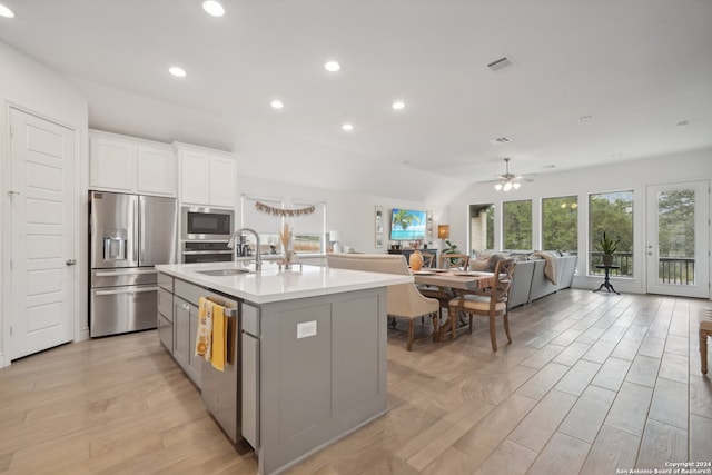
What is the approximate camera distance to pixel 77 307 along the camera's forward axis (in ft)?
11.7

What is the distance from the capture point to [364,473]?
1583 mm

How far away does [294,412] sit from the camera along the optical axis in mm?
1666

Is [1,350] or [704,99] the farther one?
[704,99]

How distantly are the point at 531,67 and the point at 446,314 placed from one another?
3334mm

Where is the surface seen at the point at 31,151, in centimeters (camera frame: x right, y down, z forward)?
(-315, -83, 310)

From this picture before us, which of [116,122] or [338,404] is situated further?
[116,122]

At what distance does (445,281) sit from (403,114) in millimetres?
2289

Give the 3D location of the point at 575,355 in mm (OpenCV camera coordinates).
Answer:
(2198, 1180, 3186)

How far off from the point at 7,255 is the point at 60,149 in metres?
1.20

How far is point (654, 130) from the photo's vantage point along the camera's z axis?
4.90m

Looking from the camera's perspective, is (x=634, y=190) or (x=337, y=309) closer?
(x=337, y=309)

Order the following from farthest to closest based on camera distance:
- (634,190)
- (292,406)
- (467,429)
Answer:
(634,190)
(467,429)
(292,406)

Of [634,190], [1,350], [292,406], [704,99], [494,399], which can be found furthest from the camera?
[634,190]

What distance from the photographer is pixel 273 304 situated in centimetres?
157

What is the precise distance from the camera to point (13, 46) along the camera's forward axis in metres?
2.84

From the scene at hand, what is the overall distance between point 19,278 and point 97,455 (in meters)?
2.34

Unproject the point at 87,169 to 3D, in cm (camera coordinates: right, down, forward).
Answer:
(-312, -79, 370)

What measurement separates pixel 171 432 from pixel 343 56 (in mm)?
3129

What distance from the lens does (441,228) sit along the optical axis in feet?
31.0

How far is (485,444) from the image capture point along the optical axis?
182 centimetres

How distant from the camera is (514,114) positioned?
4215 mm

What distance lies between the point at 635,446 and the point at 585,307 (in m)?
4.25
